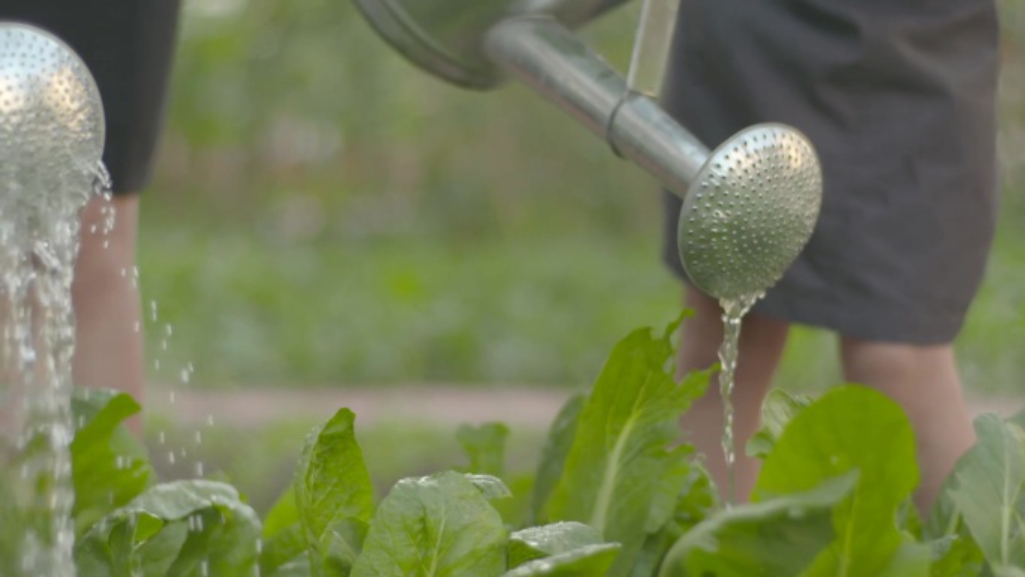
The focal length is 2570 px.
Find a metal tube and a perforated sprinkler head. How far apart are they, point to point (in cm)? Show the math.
Metal tube: pixel (595, 98), depth ~ 197.0 cm
Perforated sprinkler head: pixel (750, 212), depth ~ 181.8 cm
Difference in the image plane ~ 13.9 cm
Depth difference = 197.0 - 181.8 = 15.2 cm
Straight-line distance = sqrt(difference in the image plane**2 + depth difference**2) = sqrt(13.9**2 + 15.2**2) = 20.6 cm
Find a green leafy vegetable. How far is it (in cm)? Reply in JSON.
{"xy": [333, 492], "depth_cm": 176.2}
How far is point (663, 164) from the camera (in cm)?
189.5
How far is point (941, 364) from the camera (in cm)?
248.2
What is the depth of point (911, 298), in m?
2.450
